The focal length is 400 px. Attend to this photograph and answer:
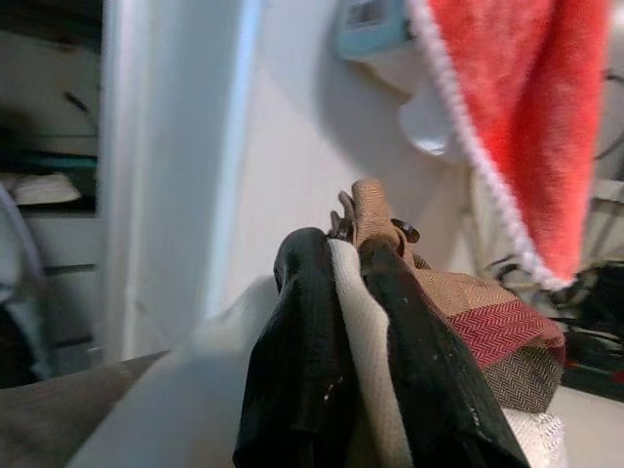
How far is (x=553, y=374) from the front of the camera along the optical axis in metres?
0.10

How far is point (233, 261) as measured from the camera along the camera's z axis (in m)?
0.24

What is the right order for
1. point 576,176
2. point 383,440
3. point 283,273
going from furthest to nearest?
point 576,176 → point 283,273 → point 383,440

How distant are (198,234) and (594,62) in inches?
9.58

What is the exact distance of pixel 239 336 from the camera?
97 millimetres

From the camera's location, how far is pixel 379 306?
0.07 meters

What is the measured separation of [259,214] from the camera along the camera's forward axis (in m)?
0.24

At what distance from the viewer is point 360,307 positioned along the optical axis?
64 mm

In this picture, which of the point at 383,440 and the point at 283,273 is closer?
the point at 383,440

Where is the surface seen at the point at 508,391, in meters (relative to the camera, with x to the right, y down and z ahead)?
(0.050, 0.042, 0.101)

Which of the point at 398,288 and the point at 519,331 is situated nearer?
the point at 398,288

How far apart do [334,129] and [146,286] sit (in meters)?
0.18

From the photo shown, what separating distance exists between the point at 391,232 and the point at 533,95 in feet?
0.60

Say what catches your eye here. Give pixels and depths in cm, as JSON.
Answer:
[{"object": "red towel", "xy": [526, 117], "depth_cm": 22.6}]

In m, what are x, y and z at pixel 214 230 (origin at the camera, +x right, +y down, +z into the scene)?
(-0.057, 0.001, 0.226)

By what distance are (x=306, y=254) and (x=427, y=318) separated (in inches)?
1.01

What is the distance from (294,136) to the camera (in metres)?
0.24

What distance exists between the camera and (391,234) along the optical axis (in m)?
0.10
